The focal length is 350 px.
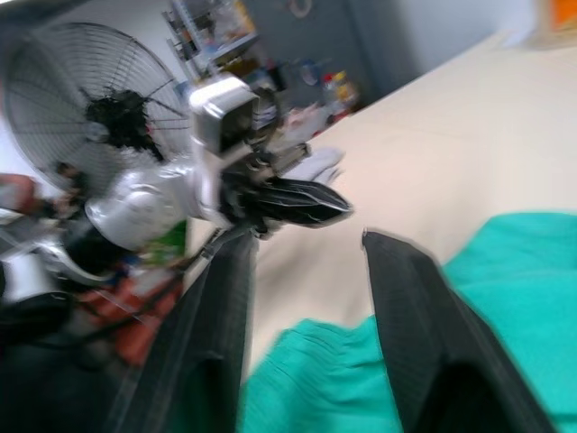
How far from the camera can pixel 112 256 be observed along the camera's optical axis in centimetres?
31.0

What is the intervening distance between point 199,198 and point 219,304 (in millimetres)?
227

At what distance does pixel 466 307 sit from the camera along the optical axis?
0.220 ft

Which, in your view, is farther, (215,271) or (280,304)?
(280,304)

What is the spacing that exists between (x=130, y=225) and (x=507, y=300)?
278 millimetres

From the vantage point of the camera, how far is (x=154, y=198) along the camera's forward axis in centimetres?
29.1

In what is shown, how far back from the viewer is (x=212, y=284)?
0.070 meters

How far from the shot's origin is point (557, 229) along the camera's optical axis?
23.3 centimetres

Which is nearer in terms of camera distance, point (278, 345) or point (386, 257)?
point (386, 257)

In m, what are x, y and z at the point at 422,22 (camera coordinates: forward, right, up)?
(0.918, 0.348, 0.505)

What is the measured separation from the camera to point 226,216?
0.275 m

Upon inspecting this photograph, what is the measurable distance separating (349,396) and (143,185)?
0.219 m

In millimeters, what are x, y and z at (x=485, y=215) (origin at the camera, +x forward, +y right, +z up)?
(289, 161, -1)

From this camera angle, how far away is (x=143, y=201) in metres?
0.289

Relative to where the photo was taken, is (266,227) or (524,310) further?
(266,227)

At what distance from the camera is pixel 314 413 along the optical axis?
198 millimetres

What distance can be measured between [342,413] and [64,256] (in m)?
0.262

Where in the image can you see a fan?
[87, 100]
